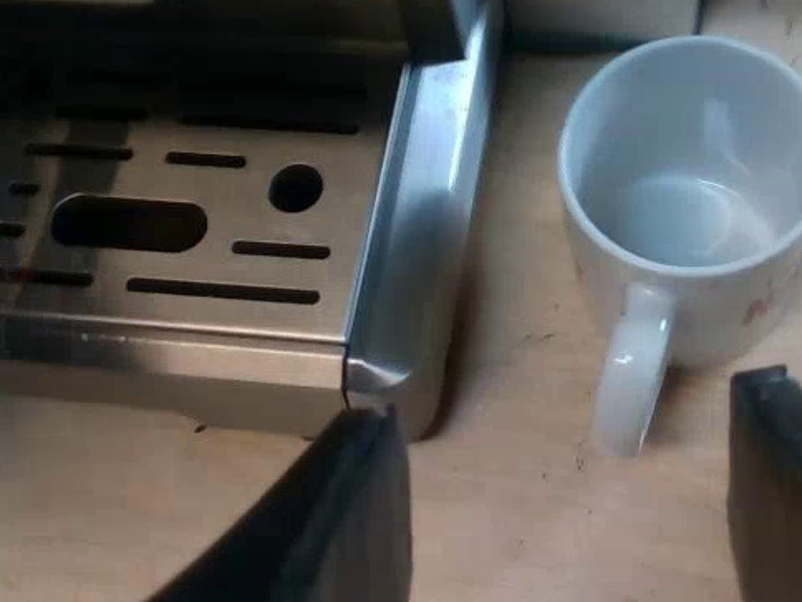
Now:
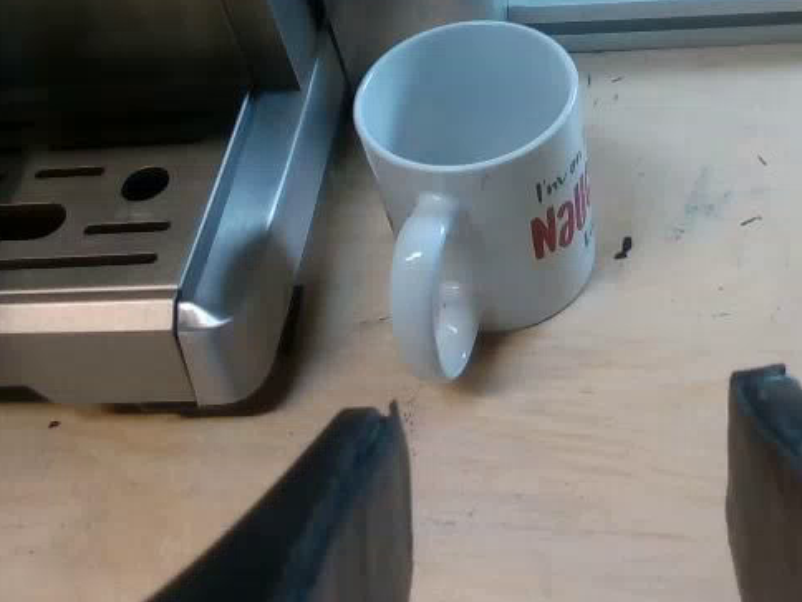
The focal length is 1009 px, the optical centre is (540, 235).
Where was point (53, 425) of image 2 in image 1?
[200, 430]
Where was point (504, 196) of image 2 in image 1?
[731, 293]
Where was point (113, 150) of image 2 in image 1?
[255, 132]
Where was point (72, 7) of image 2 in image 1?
out of view
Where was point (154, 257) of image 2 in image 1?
[316, 296]
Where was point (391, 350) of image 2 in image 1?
[560, 377]
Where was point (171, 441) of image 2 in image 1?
hidden
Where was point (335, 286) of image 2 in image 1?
[494, 285]
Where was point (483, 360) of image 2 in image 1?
[661, 402]
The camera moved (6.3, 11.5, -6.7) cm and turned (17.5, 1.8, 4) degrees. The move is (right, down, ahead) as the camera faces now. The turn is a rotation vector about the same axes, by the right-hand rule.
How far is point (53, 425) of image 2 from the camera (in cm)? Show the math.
Same point in image 1: (200, 430)
Lens distortion: small
Corrected for the turn = (200, 430) rotated by (-17.5, -1.8, -4) degrees = (148, 815)
Parallax in y = 815 - 425 = 390 px
Pixels from centre = 815 - 235 = 580 px
Depth = (focal length * move down - pixels from centre * move ahead) / parallax = (1009 * 11.5 - 580 * (-6.7)) / 390 = (11603.5 - (-3886)) / 390 = 15489.5 / 390 = 39.7 cm
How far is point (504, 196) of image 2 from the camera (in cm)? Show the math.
Same point in image 1: (731, 293)
Lens distortion: small
Corrected for the turn = (731, 293) rotated by (-17.5, -1.8, -4) degrees = (725, 603)
Parallax in y = 603 - 196 = 407 px
Pixels from centre = 603 - 235 = 368 px
Depth = (focal length * move down - pixels from centre * move ahead) / parallax = (1009 * 11.5 - 368 * (-6.7)) / 407 = (11603.5 - (-2465.6)) / 407 = 14069.1 / 407 = 34.6 cm
